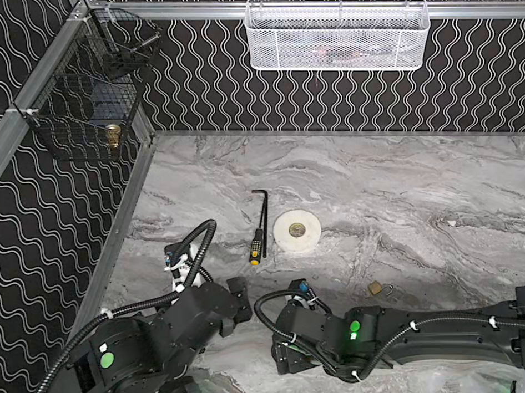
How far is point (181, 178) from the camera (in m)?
1.131
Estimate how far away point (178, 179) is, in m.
1.122
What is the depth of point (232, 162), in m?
1.155
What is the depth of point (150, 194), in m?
1.091
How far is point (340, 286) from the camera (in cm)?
93.7
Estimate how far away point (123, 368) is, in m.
0.439
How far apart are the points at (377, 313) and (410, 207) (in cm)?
53.1
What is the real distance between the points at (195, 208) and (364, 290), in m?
0.475
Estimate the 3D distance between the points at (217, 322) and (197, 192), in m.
0.652
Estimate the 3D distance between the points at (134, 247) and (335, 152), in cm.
57.7
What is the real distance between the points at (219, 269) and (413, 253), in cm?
45.6
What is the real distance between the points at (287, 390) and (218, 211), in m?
0.456
